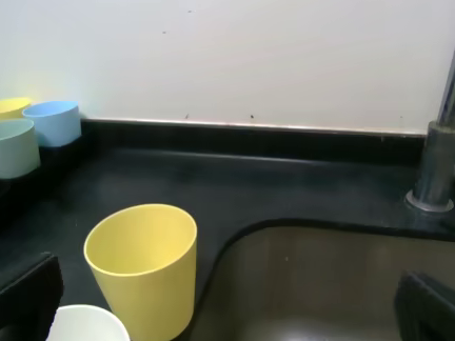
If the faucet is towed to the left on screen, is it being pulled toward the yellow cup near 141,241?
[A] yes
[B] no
A
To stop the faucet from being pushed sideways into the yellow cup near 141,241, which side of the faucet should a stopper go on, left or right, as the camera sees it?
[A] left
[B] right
A
